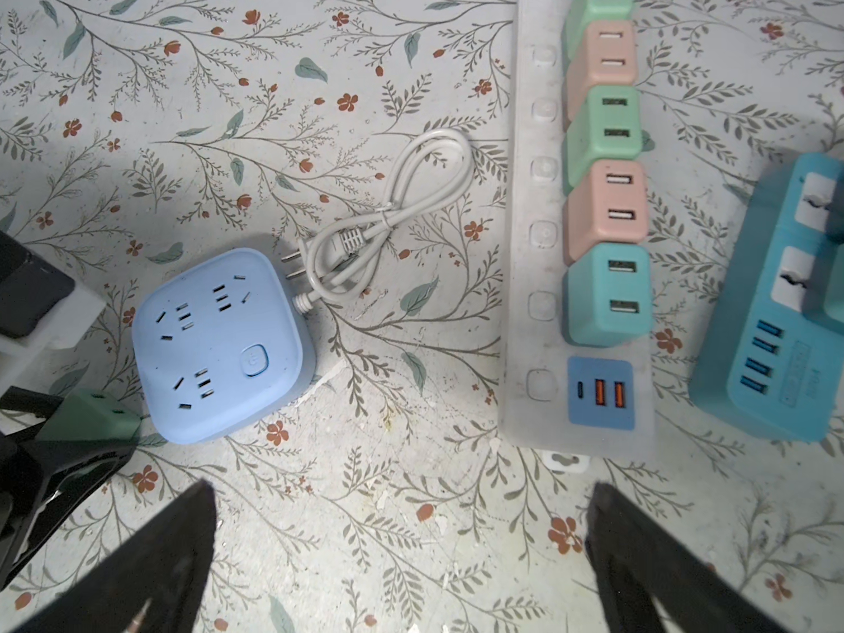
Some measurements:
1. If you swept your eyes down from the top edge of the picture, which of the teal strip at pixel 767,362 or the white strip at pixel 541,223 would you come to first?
the white strip
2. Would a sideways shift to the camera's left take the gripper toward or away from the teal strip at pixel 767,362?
away from
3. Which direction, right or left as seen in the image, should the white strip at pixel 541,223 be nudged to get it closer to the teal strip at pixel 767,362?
right
